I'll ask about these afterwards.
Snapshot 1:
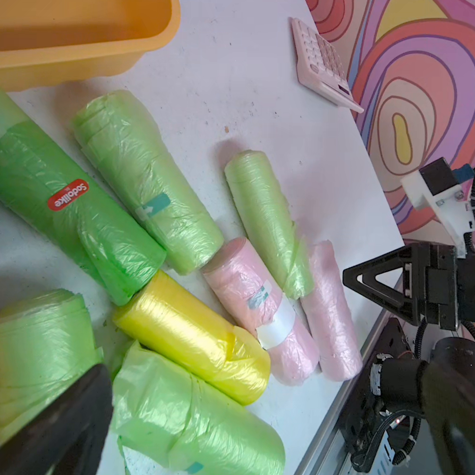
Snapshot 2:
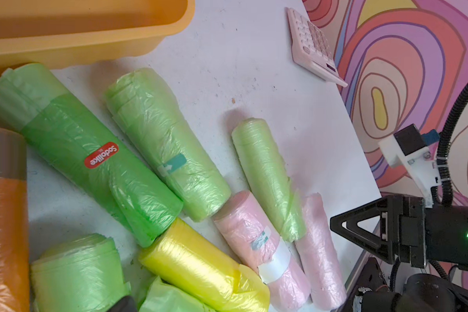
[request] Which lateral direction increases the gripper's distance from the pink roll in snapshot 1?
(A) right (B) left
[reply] (B)
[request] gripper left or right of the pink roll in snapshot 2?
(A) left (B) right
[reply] (A)
